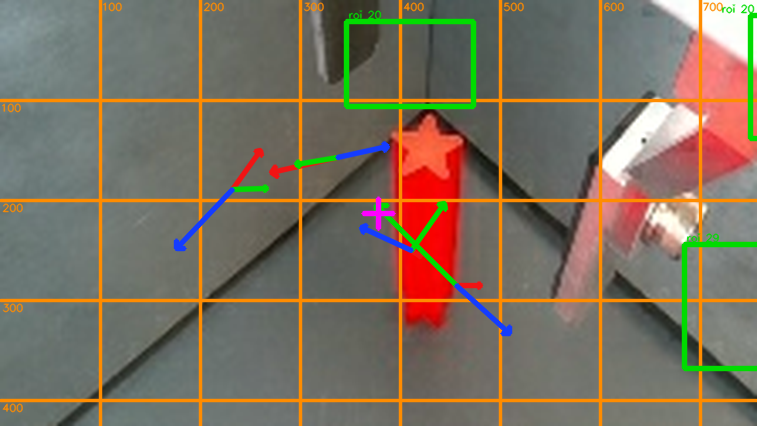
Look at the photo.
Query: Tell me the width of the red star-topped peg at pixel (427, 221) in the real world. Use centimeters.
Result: 3.4
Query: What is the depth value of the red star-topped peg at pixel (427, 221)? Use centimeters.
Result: 27.2
